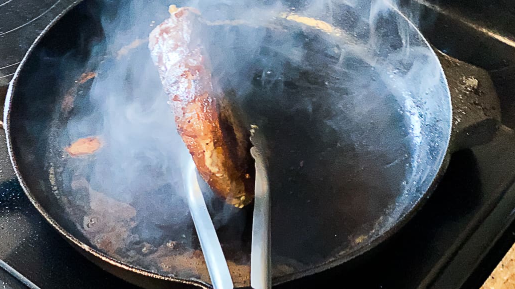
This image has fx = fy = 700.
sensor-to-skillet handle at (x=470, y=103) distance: 47.8 centimetres
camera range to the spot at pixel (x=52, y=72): 49.7 centimetres
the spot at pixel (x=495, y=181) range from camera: 44.8 centimetres
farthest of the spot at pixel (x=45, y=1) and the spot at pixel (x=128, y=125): The spot at pixel (x=45, y=1)
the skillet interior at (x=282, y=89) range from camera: 50.0 centimetres
